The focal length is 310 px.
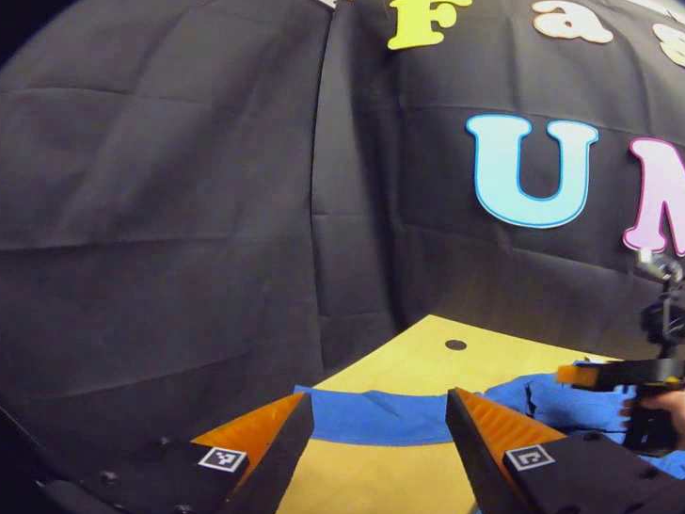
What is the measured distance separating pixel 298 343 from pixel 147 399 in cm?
54.8

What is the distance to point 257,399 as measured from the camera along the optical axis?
856 mm

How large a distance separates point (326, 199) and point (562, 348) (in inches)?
34.66

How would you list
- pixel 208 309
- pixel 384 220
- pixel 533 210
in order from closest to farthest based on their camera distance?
pixel 533 210, pixel 208 309, pixel 384 220

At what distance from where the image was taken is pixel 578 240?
1.853 feet

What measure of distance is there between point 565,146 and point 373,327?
90.3 cm

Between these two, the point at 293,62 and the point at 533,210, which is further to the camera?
the point at 293,62

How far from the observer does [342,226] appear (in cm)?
97.4

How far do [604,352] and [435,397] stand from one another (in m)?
0.546

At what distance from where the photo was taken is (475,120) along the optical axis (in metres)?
0.671

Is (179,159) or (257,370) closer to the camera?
(179,159)

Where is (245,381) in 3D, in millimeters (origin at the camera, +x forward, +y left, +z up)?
(826, 313, -431)

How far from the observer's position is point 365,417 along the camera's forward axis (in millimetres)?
431

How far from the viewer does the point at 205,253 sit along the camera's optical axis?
0.732m

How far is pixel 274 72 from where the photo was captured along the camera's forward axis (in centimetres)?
75.3

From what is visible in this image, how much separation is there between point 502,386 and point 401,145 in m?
0.775

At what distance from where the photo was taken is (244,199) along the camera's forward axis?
79.1 cm

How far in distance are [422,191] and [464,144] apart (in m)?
0.200

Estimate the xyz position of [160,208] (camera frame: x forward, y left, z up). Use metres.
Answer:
(0.629, 0.447, 0.135)

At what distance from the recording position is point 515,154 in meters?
0.628

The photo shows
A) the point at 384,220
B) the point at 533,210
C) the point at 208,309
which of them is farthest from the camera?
the point at 384,220

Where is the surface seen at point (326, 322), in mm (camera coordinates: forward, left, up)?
(1036, 61, -260)

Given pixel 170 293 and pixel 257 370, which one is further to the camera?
pixel 257 370
